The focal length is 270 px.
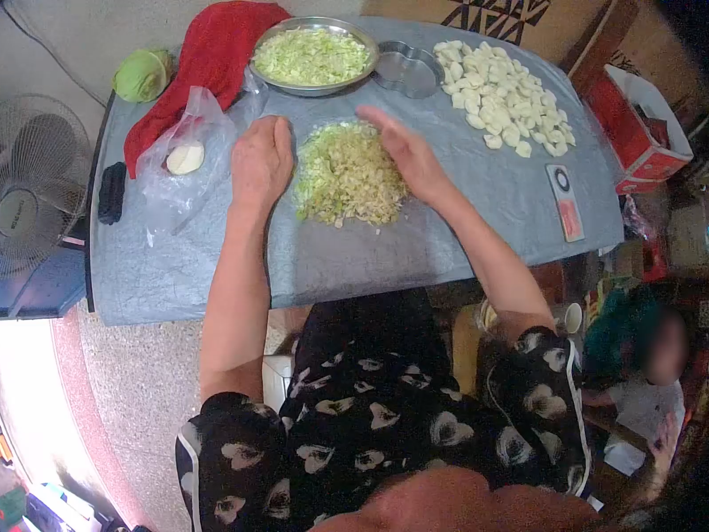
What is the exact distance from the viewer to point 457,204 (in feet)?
1.062

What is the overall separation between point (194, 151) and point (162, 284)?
20.8 cm

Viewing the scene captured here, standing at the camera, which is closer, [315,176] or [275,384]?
[315,176]

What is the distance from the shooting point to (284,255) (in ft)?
1.171

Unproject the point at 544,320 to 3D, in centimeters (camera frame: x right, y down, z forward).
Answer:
(27.4, 7.6, 31.5)

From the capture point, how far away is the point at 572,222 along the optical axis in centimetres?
41.8

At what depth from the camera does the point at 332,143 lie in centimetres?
34.2

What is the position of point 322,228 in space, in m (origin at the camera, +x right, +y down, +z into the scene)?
(-0.042, -0.051, 0.365)

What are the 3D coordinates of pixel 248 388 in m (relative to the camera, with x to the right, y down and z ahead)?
(-0.124, 0.148, 0.285)

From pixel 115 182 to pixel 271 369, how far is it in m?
0.555

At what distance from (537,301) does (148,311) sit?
572mm

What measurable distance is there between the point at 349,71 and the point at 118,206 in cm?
43.9

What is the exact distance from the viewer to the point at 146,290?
32.0 centimetres

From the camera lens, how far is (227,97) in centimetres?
33.6

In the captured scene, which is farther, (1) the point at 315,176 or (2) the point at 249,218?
(1) the point at 315,176

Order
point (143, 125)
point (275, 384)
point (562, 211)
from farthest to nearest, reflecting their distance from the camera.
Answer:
1. point (275, 384)
2. point (562, 211)
3. point (143, 125)

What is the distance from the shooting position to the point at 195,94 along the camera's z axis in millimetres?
217

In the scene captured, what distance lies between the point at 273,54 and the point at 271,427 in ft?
1.658

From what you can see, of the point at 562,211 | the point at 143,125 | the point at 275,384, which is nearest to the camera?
the point at 143,125

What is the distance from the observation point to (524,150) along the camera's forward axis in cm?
41.6

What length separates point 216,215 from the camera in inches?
13.51

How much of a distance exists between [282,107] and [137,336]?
48.03 inches
